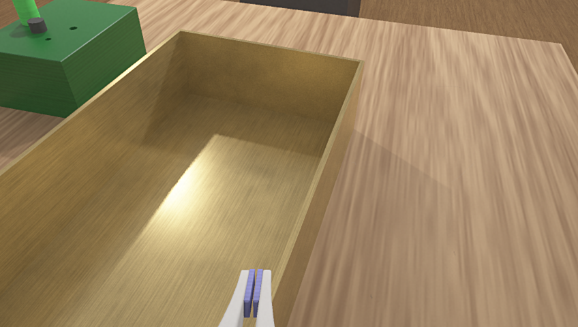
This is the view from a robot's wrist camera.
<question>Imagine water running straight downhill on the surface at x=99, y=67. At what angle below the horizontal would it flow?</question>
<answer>90 degrees</answer>
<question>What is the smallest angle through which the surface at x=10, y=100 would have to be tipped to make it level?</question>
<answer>90 degrees</answer>
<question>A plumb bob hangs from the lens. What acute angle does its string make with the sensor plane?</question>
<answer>42 degrees</answer>
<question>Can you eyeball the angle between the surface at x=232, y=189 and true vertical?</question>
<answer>90 degrees</answer>
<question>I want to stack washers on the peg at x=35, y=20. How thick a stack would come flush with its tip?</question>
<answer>1 centimeter</answer>
